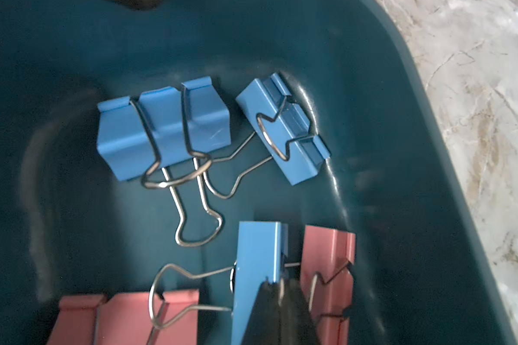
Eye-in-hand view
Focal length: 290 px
Operator: If you cropped rows off the top of the photo one at a time, which of the blue clip near (277, 117) or the pink clip near (329, 246) would disappear first?
(A) the blue clip
(B) the pink clip
Robot: A
Operator: Treating the picture as a map oriented with south at the top, which is further south: the blue clip near (277, 117) or the pink clip near (329, 246)?
(A) the blue clip
(B) the pink clip
Robot: A
